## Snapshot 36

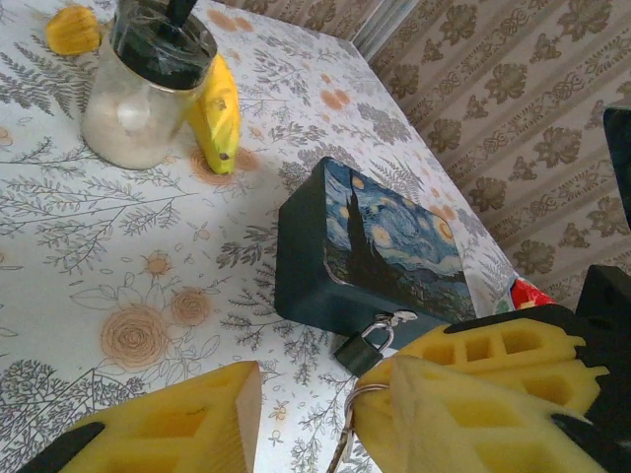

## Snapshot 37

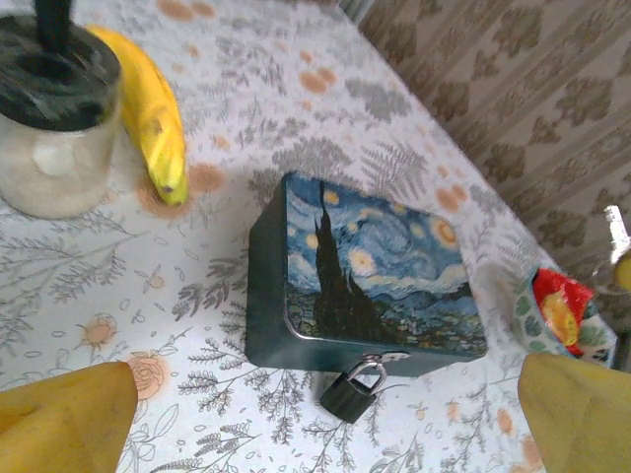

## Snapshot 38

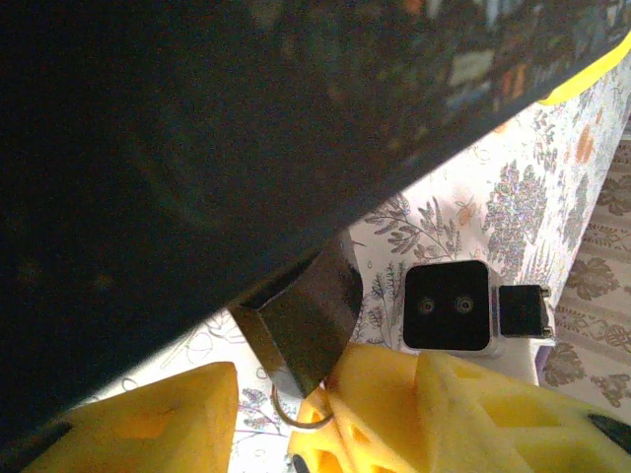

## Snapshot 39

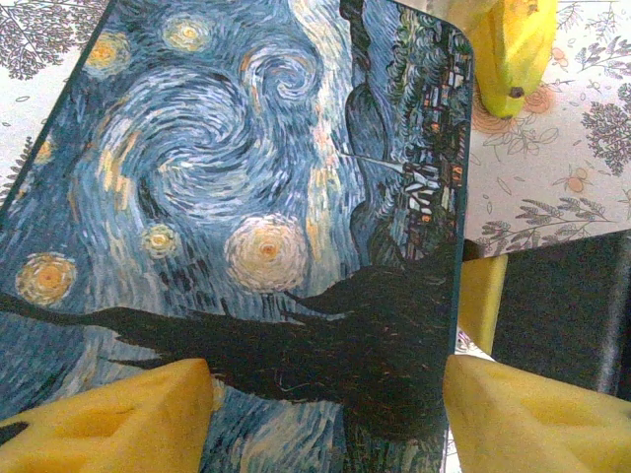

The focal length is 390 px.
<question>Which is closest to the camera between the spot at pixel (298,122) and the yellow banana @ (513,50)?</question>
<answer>spot at pixel (298,122)</answer>
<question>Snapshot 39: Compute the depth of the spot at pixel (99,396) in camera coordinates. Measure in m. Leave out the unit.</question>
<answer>0.072</answer>
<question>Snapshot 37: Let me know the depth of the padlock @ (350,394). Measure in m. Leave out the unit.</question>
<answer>0.272</answer>
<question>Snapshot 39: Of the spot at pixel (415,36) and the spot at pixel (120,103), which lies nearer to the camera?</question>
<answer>spot at pixel (120,103)</answer>
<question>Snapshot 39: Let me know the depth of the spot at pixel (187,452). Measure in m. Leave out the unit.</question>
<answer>0.080</answer>
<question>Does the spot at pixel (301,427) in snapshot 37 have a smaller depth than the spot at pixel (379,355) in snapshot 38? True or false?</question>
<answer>False</answer>
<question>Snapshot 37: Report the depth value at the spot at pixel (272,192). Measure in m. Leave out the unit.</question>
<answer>0.371</answer>
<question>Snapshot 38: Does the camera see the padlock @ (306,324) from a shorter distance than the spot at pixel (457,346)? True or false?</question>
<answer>True</answer>
